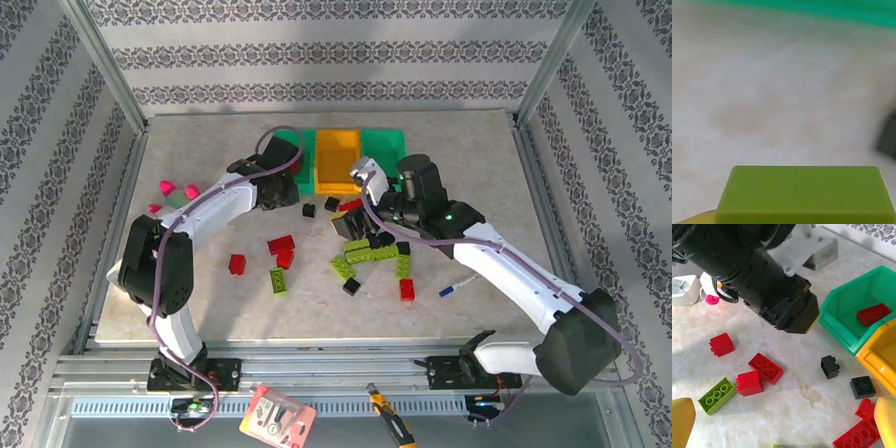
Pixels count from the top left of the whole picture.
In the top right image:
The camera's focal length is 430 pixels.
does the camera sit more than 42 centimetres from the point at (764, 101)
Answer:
no
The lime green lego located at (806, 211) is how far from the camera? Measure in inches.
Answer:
Roughly 2.9 inches from the viewpoint.
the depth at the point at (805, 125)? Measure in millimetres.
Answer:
Close to 195 millimetres.
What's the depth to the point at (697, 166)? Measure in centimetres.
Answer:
That's 19.2 centimetres.
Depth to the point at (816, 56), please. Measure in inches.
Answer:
Approximately 7.6 inches.
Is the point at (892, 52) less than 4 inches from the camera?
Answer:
no
